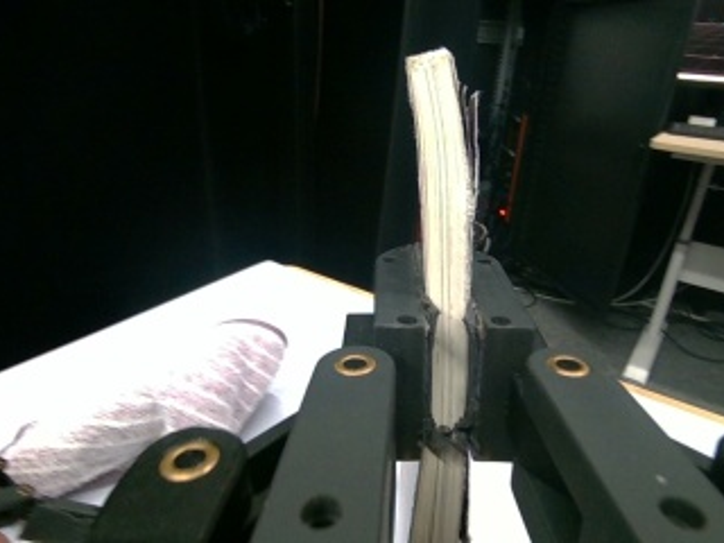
Input: If you stretched a string from the surface at (184, 200) straight to the surface at (478, 347), how long would it be (metres)?
Output: 1.36 m
Input: If you stretched a string from the surface at (677, 274) straight to the surface at (666, 78), how long would it be (metres)?
Output: 0.65 m
Input: If you stretched a string from the surface at (666, 292) straight to the surface at (299, 324), how long would it be (metres)?
Output: 1.51 m
